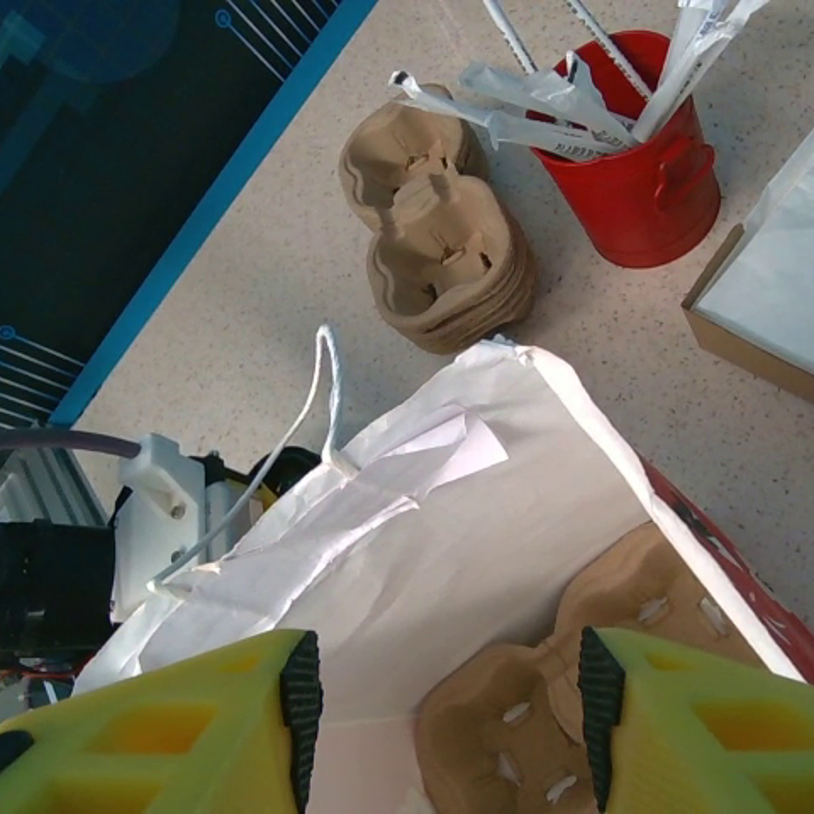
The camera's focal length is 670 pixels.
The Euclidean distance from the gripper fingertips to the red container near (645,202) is 36.3 cm.
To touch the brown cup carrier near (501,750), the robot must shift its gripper 3.5 cm to the right, 27.8 cm down and 19.3 cm forward.
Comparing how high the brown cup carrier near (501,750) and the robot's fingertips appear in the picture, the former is lower.
